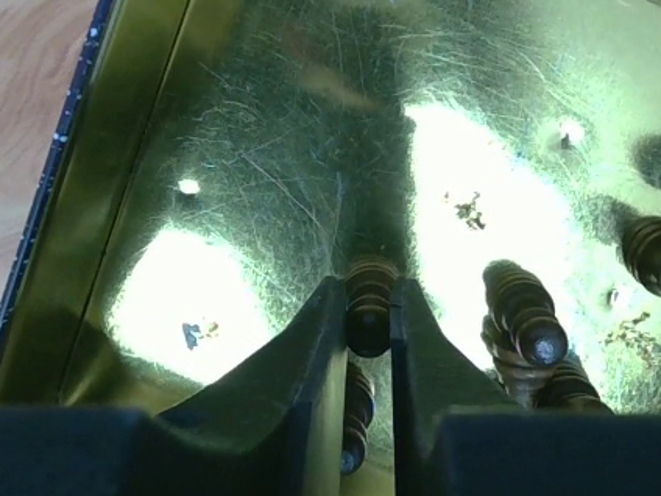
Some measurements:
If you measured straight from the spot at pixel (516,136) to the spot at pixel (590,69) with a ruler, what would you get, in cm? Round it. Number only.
2
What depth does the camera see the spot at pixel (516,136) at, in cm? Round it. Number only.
16
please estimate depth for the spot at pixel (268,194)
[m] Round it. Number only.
0.16
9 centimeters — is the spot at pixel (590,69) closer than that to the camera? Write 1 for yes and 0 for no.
0
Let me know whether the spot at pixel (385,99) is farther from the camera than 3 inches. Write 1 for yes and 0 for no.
1
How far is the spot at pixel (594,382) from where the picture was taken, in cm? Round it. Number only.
17
